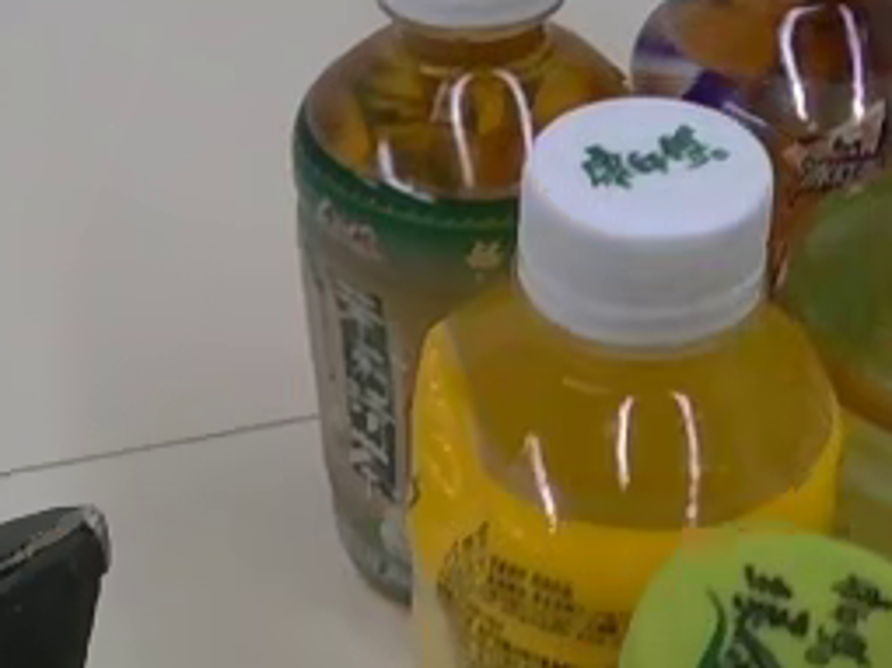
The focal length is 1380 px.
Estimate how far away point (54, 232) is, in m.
0.41
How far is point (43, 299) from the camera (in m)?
0.38
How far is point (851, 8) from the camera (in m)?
0.24
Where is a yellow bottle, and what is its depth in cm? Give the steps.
Location: (617, 400)
Opposite edges: (419, 464), (839, 453)
Apparent size = sqrt((839 - 419)^2 + (464 - 453)^2) = 420 px
True size: about 5.5 cm
Depth = focal length * true size / apparent size = 1380 * 5.5 / 420 = 18.1 cm
